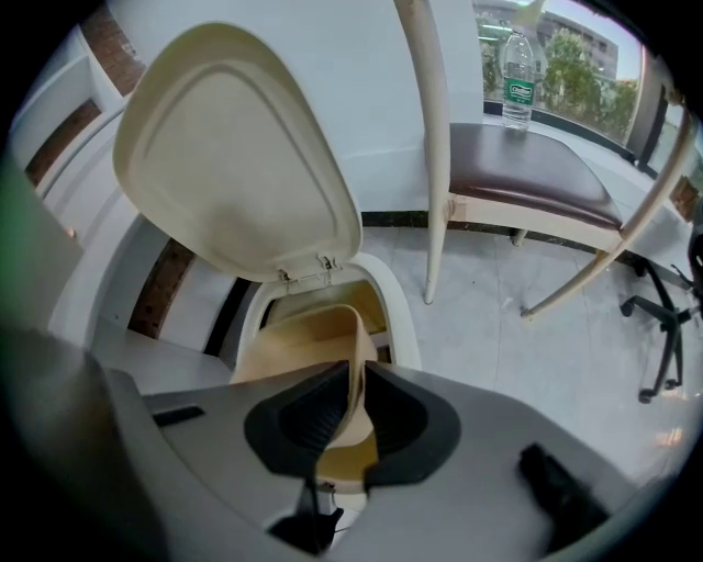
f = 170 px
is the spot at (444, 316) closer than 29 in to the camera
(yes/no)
yes

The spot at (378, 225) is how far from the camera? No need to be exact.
75 cm

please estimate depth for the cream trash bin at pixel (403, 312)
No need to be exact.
16 cm

